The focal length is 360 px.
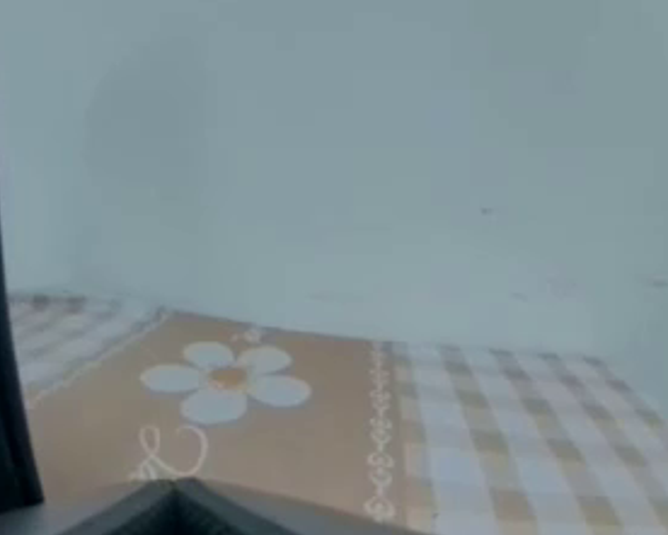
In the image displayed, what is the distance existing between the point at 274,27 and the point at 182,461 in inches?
20.87

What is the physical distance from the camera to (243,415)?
0.985 ft

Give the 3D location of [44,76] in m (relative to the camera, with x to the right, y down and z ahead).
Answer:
(-0.478, -0.373, 0.475)

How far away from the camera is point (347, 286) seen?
1.715 ft

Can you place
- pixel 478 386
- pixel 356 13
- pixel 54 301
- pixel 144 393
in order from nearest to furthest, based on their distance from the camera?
1. pixel 144 393
2. pixel 478 386
3. pixel 356 13
4. pixel 54 301

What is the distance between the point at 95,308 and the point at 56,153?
298 mm

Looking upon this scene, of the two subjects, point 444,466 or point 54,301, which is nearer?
point 444,466

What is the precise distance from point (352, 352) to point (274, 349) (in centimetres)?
9.7

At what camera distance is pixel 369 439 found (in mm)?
297

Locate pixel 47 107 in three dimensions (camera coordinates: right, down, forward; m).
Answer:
(-0.478, -0.311, 0.486)

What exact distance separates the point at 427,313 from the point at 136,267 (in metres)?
0.445

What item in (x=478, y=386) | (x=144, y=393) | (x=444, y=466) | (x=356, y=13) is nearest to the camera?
(x=444, y=466)

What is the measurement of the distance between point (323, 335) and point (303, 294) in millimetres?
64

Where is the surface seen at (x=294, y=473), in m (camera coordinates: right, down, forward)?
(-0.019, 0.145, 0.241)

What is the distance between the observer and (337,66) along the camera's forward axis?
18.63 inches

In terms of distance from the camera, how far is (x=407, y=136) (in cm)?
48.7

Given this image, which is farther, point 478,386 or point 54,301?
point 54,301

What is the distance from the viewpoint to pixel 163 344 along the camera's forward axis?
41.7 centimetres

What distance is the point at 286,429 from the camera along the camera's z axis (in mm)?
292

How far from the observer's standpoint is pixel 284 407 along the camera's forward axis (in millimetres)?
325

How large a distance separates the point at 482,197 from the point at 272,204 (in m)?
0.274

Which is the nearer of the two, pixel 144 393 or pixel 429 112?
pixel 144 393

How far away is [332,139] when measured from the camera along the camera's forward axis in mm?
490
